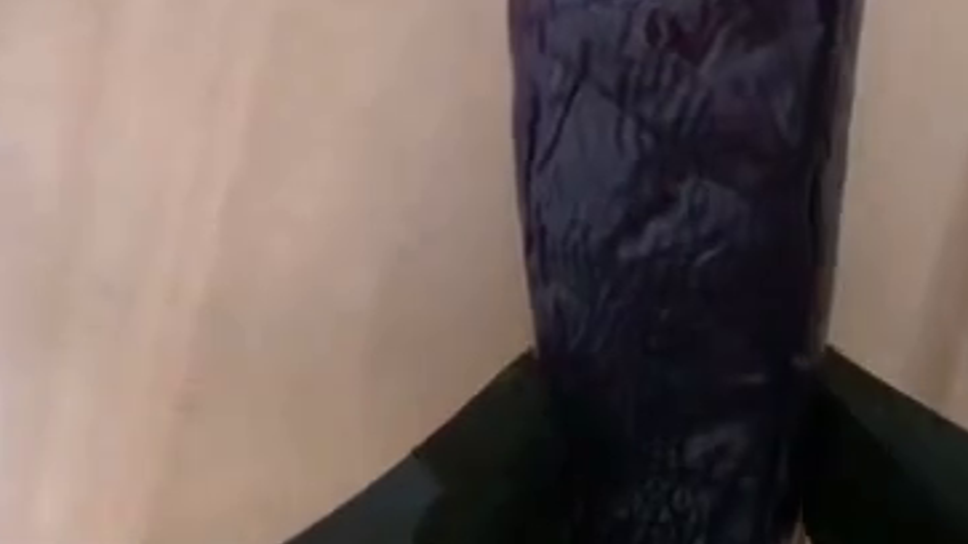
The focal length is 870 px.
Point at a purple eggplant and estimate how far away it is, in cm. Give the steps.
Pixel: (686, 156)
Endpoints: (520, 215), (836, 247)
Size in pixels = sqrt((836 - 520)^2 + (247 - 215)^2) = 318 px
Physical size: about 3.1 cm
Distance = focal length * physical size / size in pixels = 870 * 3.1 / 318 = 8.5 cm
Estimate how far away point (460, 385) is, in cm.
11.4
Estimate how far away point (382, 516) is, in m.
0.065
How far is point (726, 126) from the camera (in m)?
0.077
